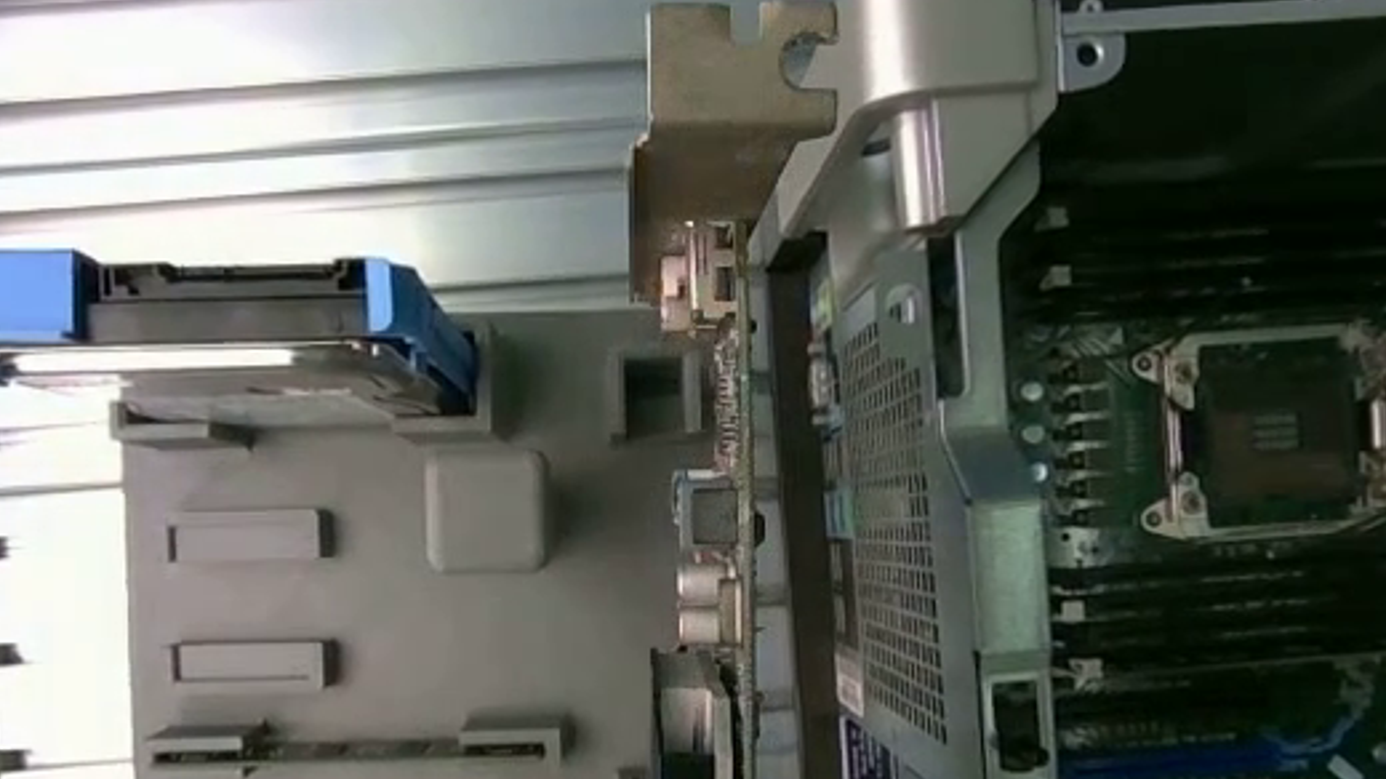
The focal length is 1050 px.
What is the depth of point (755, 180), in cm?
14.1
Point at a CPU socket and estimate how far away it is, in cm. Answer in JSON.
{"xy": [1275, 422], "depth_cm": 37.7}
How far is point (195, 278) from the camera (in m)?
0.236
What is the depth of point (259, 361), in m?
0.241
